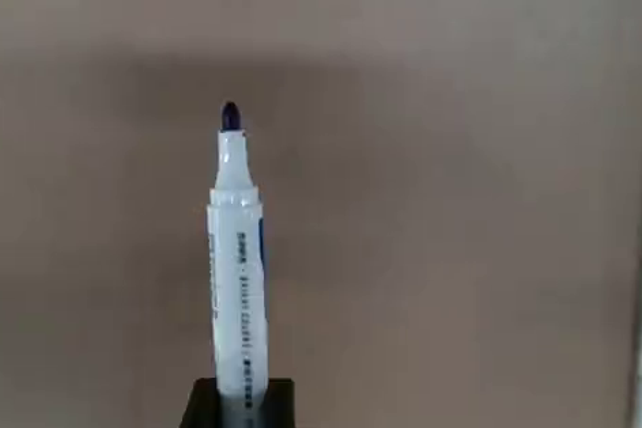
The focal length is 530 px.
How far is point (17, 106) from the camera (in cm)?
29.0
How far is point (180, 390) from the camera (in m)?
0.33
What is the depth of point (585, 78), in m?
0.24
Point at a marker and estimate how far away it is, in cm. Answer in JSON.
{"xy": [234, 207], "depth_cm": 13.5}
